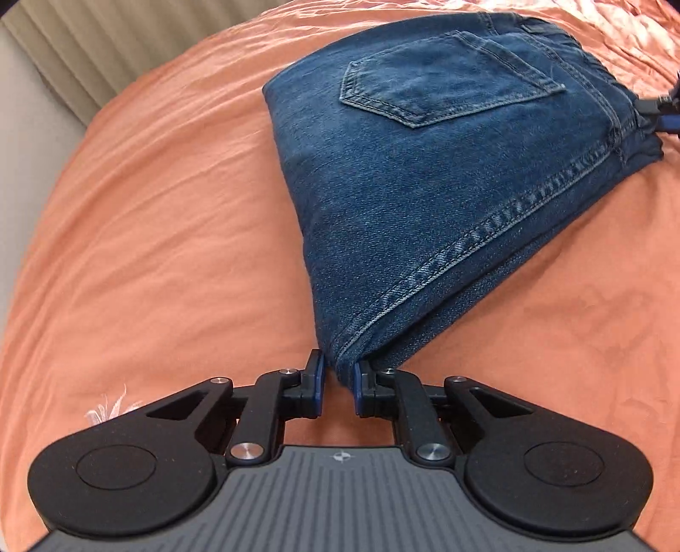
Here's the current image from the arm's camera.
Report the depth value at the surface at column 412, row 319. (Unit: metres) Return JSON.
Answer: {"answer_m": 0.123}
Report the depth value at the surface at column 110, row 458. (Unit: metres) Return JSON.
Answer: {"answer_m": 0.048}
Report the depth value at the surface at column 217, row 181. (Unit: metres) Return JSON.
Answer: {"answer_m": 0.247}
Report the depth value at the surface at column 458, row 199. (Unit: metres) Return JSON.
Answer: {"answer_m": 0.139}
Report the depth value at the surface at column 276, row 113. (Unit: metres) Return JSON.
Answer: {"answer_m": 0.227}
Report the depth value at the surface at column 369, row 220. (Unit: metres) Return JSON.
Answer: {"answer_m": 0.144}
